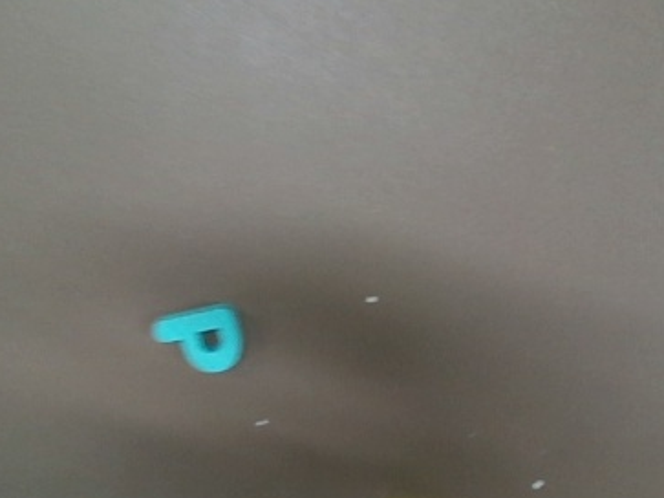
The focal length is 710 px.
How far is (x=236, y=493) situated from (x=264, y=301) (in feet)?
0.278

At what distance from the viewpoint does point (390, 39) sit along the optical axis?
0.271 meters

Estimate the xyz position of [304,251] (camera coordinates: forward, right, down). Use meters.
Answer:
(0.283, -0.011, 0.001)

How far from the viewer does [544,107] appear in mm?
275

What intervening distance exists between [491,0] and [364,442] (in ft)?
0.600

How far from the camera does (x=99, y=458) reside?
0.971 ft

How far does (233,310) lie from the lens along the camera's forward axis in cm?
28.6

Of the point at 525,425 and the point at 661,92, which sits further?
the point at 525,425

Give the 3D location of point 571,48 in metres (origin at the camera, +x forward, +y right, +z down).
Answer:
(0.272, 0.092, -0.077)

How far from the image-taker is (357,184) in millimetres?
279

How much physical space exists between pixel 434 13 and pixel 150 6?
0.107 m

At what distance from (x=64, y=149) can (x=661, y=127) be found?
0.765ft

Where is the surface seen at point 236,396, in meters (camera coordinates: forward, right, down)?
(0.292, -0.039, 0.061)

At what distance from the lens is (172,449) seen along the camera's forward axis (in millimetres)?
295

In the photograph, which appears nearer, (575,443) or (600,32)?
(600,32)

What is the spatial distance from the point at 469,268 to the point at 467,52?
8.4 cm

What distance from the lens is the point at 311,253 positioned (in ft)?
0.930

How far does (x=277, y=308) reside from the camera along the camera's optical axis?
28.7cm

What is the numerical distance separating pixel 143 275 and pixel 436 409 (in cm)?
13.2

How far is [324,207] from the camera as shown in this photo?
0.281 meters

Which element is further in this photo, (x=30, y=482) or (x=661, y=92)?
(x=30, y=482)
